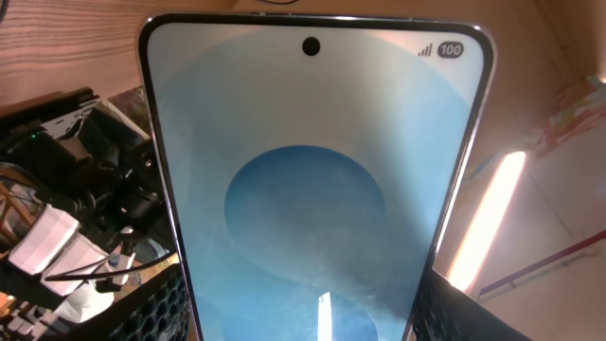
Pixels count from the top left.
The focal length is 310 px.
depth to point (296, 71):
6.1 centimetres
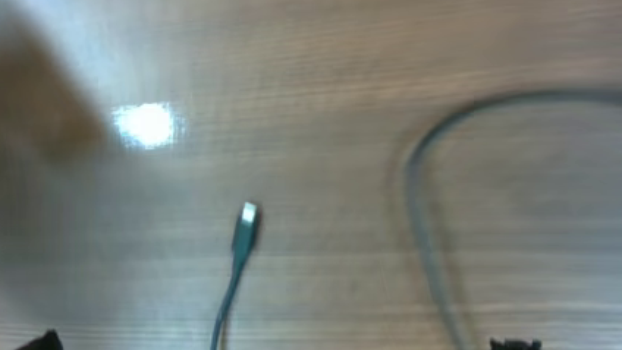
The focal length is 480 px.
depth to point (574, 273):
27.8 centimetres
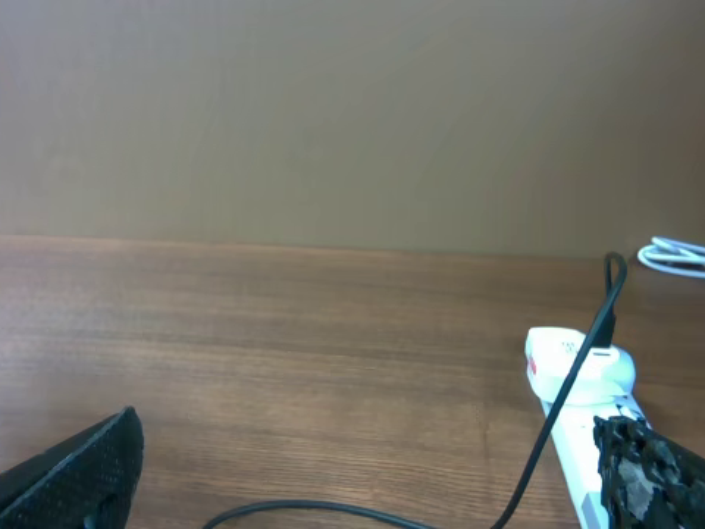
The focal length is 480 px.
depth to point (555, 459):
32.6 centimetres
